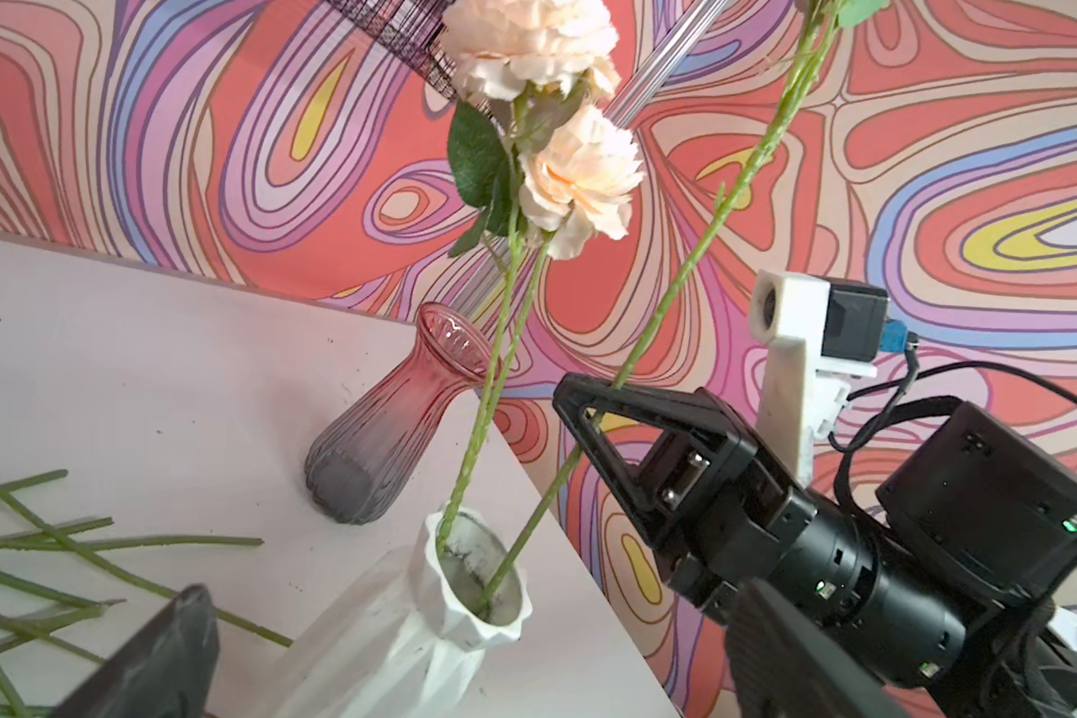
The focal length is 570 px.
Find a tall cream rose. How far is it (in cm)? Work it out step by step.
Position in the image: (583, 173)
Opposite edges: (529, 218), (638, 149)
Size in pixels = sqrt((638 - 529)**2 + (218 - 149)**2) = 129 px
True size ~ 5.9 cm
Depth = focal length * true size / size in pixels = 570 * 5.9 / 129 = 26.1 cm
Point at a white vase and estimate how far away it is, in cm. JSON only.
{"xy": [375, 672], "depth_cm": 27.2}
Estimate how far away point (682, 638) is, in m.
0.788
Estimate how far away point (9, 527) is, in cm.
38.3
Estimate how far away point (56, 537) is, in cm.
39.0
